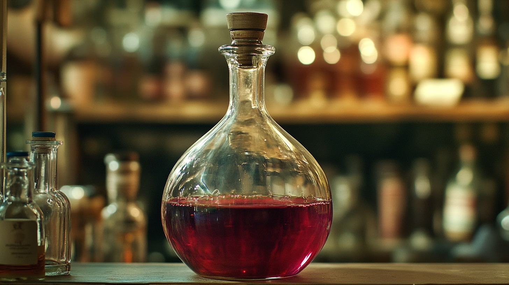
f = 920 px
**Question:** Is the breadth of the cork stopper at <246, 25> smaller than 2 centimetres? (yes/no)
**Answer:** no

